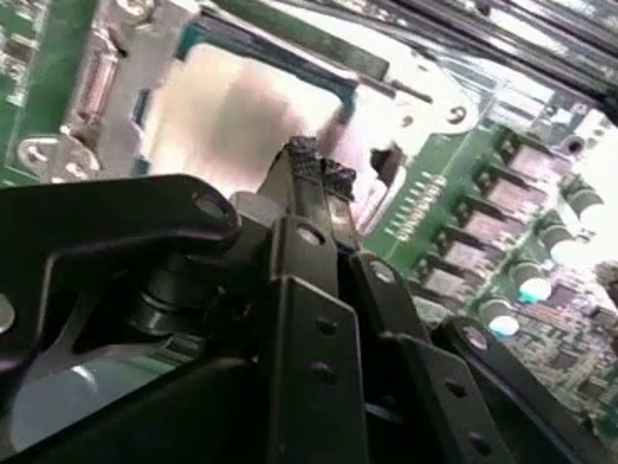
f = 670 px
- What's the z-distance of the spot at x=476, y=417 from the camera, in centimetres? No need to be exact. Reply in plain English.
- The camera sees the spot at x=476, y=417 at a depth of 9 centimetres.
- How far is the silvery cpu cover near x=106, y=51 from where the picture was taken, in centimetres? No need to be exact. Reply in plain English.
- Relative to the camera, the silvery cpu cover near x=106, y=51 sits at a depth of 15 centimetres.
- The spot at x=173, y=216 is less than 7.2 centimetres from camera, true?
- no
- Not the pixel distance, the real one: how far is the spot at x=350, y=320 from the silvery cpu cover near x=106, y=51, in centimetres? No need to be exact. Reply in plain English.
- As the crow flies, the spot at x=350, y=320 to the silvery cpu cover near x=106, y=51 is 9 centimetres.
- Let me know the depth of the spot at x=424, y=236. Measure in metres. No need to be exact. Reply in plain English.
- The spot at x=424, y=236 is at a depth of 0.19 metres.
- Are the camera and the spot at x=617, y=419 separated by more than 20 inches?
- no
